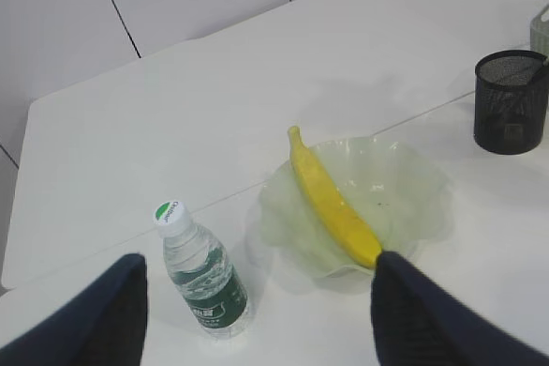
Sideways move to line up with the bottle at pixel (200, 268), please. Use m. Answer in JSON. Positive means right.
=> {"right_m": -0.050}
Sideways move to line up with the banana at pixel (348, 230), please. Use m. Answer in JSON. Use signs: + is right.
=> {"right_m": 0.105}
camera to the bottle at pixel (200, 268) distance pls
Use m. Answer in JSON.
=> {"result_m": 0.426}
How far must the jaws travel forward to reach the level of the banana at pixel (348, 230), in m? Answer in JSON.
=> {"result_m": 0.354}
